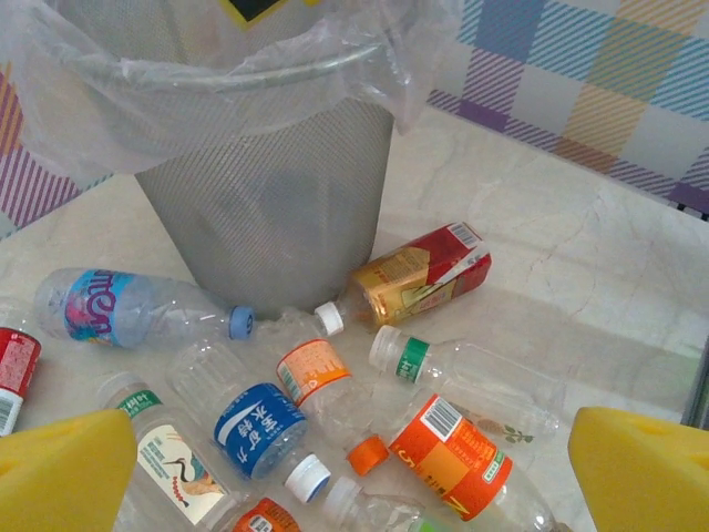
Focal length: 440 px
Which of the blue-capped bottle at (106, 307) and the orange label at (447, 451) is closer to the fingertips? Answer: orange label
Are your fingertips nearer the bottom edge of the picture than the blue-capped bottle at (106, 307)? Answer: yes
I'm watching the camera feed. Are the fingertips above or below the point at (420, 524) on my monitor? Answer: above
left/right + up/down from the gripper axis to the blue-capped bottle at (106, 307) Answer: left 0.216 m, then down 0.130 m
